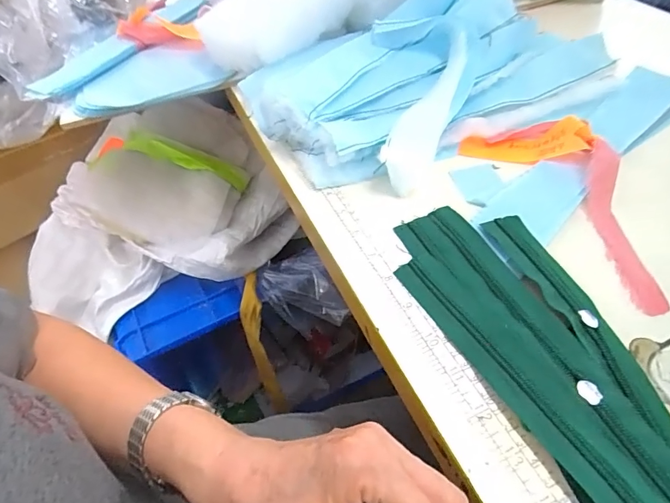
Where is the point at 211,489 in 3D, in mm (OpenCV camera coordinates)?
(-56, 108, 198)

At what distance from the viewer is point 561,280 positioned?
11.34 inches

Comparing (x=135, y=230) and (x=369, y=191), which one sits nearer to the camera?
(x=369, y=191)

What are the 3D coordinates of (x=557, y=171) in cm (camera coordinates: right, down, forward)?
(18.1, -6.5, 35.4)

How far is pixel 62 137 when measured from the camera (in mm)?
676

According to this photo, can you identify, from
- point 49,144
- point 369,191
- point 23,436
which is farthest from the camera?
point 49,144

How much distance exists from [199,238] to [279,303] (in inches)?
5.73

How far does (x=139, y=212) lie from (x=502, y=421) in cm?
52.6

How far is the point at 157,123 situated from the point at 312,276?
0.354 meters

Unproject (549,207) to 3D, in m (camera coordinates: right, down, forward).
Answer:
(0.163, -0.034, 0.332)

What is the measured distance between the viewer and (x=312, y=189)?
377mm

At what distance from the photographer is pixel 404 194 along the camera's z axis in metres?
0.360

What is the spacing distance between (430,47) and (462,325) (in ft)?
1.041

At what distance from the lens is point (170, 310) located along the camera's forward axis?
0.625 m

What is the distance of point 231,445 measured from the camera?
0.216 metres

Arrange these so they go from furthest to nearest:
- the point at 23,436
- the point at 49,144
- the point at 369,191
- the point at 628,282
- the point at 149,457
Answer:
the point at 49,144
the point at 369,191
the point at 628,282
the point at 149,457
the point at 23,436

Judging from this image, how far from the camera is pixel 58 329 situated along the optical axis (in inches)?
11.67

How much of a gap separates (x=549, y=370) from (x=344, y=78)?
30.7 centimetres

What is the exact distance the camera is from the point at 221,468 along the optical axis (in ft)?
0.665

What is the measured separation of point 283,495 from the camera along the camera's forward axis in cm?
18.4

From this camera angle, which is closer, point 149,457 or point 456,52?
point 149,457

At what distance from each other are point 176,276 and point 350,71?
41.3 centimetres

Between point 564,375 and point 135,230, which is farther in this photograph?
point 135,230
